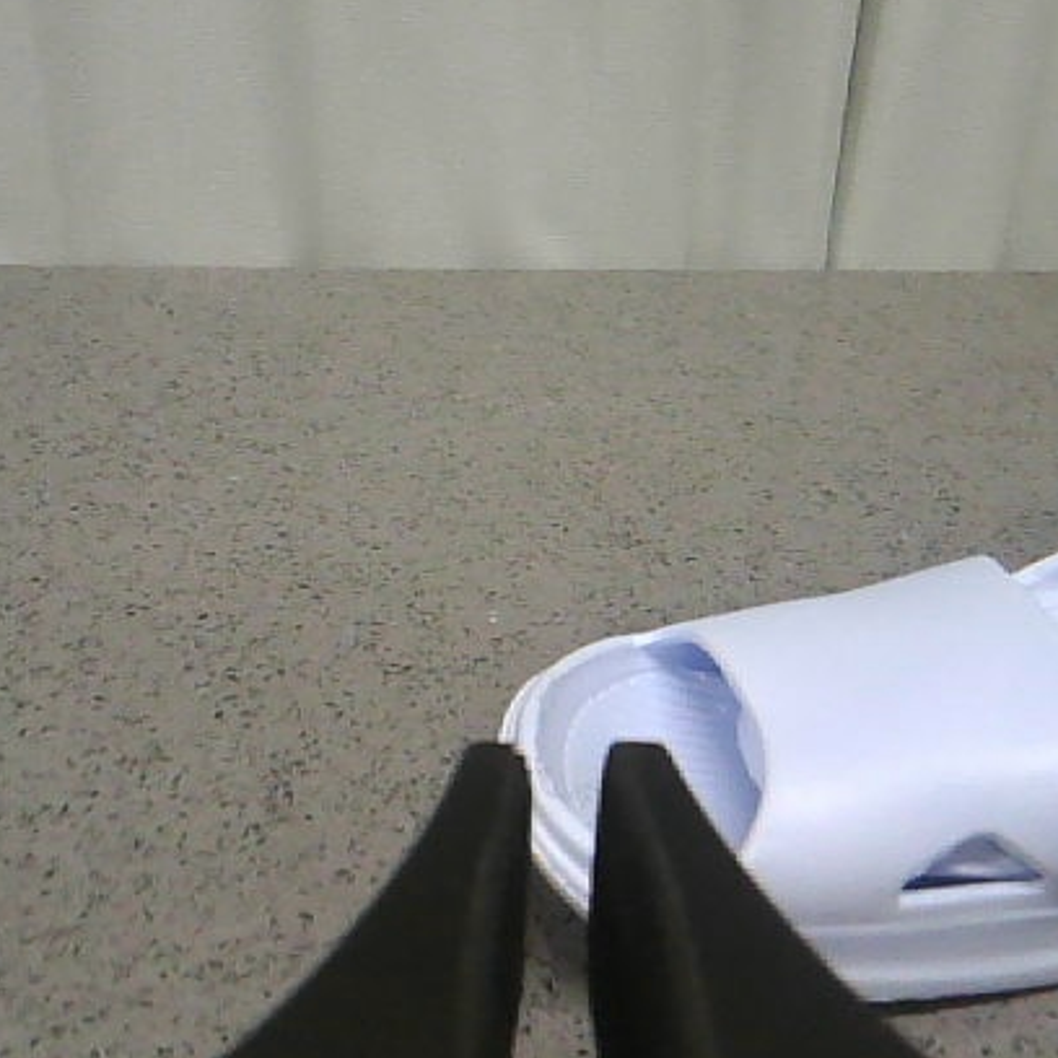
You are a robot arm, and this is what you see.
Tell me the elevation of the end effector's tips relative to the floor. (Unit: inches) 5.3
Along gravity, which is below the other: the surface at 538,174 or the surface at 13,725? surface at 13,725
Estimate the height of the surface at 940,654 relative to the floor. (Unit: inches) 2.1
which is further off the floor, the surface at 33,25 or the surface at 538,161 surface at 33,25
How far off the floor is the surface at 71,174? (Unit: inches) 1.6
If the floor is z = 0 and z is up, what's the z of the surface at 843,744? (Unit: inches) 1.8
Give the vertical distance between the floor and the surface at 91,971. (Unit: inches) 0.0
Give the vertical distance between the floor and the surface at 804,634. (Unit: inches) 2.0
